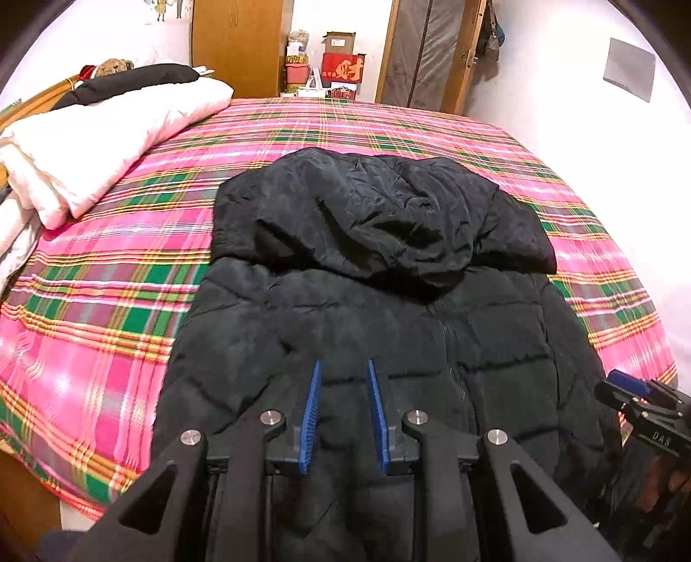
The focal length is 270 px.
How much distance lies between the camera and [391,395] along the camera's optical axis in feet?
0.300

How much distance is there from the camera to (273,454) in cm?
6.3

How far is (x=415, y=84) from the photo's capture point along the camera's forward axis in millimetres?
2096

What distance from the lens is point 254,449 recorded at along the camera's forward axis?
6.2 centimetres

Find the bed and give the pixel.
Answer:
(130, 268)

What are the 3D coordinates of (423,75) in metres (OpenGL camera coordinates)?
(0.881, 2.384, -2.004)

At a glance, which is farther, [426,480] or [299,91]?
[299,91]

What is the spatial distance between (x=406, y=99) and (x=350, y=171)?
2946 millimetres

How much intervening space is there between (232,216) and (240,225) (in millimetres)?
15

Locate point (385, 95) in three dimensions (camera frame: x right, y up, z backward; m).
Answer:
(0.466, 2.147, -2.188)

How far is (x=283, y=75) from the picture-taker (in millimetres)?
1643

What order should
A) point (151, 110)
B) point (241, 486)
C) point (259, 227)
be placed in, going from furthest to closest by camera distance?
1. point (151, 110)
2. point (259, 227)
3. point (241, 486)

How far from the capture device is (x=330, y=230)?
0.246m

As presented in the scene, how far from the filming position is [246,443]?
64 mm

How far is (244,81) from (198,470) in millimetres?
2456

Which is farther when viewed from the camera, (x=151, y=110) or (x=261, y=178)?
(x=151, y=110)

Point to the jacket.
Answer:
(380, 311)

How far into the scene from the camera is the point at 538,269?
271 mm

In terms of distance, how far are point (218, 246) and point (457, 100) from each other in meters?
2.932
